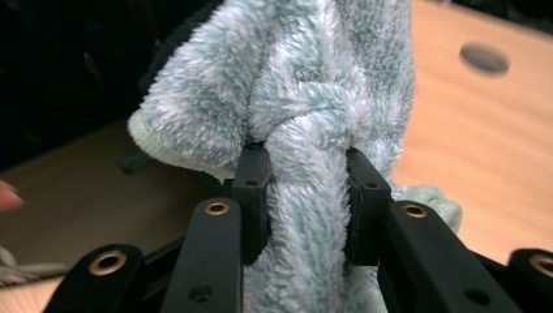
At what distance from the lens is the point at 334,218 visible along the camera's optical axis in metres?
0.081

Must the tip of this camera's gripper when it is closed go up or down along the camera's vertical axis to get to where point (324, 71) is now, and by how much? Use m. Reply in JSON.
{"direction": "up", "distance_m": 0.033}

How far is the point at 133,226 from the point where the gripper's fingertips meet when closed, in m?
0.120

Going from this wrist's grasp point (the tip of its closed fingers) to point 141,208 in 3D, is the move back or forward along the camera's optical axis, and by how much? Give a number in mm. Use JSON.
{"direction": "forward", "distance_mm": 68}

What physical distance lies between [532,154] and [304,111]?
0.230m

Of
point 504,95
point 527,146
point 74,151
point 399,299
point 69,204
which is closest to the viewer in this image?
point 399,299

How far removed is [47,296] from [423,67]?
12.95 inches

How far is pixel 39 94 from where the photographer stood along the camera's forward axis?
0.741 ft

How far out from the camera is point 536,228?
0.185 m

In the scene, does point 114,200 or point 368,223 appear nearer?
point 368,223

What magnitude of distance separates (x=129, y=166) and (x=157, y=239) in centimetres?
5.9

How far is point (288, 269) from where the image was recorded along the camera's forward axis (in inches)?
3.10

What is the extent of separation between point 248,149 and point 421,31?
0.957 ft

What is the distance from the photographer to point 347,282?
0.085m

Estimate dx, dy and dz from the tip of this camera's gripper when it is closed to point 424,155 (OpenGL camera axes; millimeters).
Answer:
(103, 7, -100)

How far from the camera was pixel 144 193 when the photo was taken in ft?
0.610

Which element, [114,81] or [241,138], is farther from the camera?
[114,81]

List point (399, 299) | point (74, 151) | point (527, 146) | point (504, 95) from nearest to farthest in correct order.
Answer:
point (399, 299) < point (74, 151) < point (527, 146) < point (504, 95)

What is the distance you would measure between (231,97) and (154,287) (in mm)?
56

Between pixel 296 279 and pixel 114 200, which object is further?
pixel 114 200

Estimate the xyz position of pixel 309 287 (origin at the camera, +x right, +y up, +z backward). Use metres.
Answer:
(0.009, -0.036, -0.078)

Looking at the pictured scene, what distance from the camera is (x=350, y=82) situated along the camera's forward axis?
3.76 inches

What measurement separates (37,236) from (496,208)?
29.4 cm

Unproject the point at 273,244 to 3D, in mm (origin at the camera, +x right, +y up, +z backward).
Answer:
(-1, -26, -82)

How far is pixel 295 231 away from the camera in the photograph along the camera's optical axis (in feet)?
0.264

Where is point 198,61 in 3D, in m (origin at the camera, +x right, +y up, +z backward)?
(-0.022, 0.027, -0.082)

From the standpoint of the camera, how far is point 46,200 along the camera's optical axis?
0.592ft
